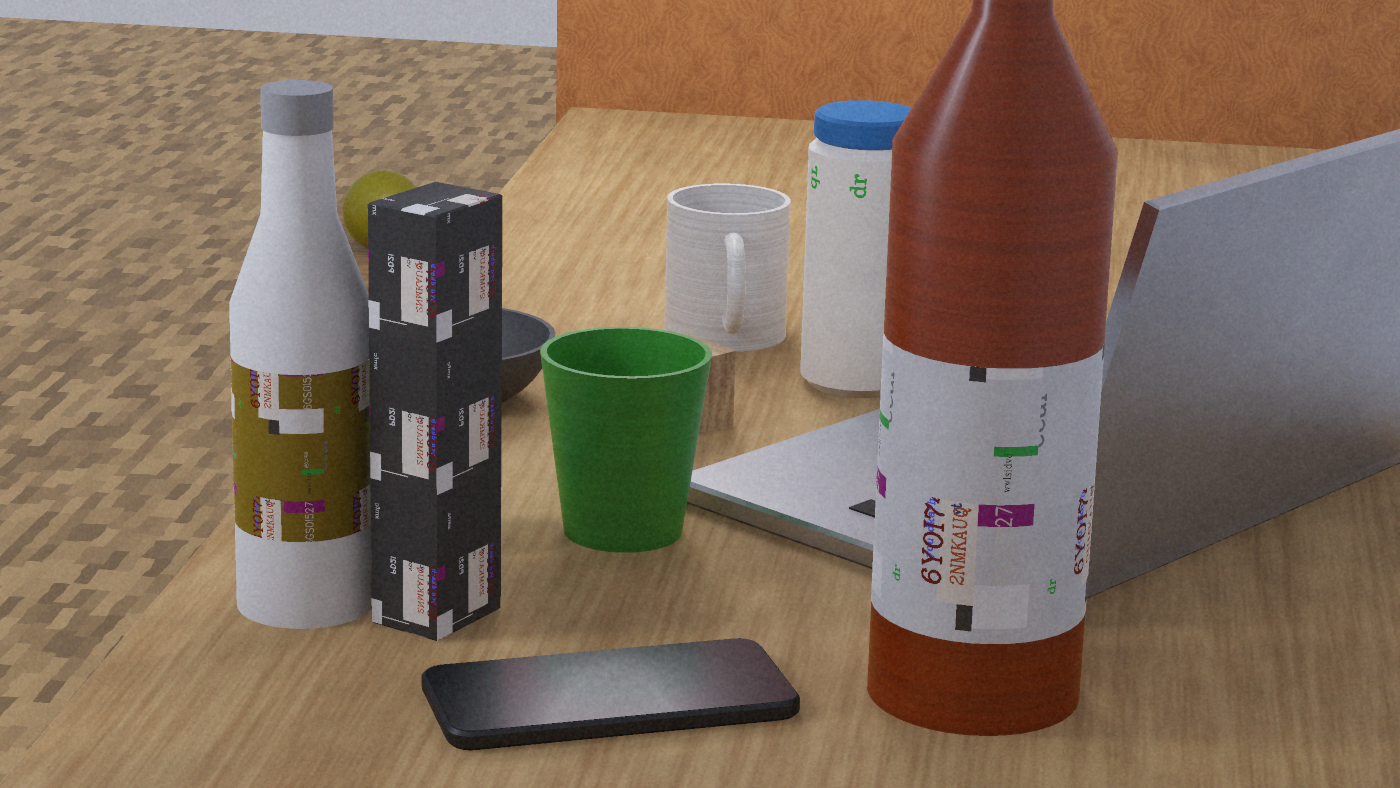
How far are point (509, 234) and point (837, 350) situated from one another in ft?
1.24

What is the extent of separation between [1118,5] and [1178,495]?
89.1 centimetres

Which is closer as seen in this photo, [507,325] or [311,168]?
[311,168]

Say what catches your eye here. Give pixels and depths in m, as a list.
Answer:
- jar [847, 246]: 1.573 m
- phone [607, 693]: 1.206 m

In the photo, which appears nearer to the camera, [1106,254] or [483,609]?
[1106,254]

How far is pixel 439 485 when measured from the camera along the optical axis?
1.25m

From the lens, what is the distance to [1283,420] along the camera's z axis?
4.576ft

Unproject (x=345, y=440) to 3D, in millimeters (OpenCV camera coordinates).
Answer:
(-151, 20, 1264)

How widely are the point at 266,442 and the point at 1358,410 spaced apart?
21.29 inches

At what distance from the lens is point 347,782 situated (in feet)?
3.74

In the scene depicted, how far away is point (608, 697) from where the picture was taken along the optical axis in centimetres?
120.2

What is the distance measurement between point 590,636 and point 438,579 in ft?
0.23

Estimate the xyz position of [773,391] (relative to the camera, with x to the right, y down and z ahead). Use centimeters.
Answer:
(4.0, -0.1, 161.1)

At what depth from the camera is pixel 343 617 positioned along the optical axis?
1288 mm

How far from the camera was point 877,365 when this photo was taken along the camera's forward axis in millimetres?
1593

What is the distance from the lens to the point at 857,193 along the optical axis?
1.56 meters

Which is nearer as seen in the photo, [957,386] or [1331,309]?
[957,386]

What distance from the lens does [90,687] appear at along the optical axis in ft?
4.00
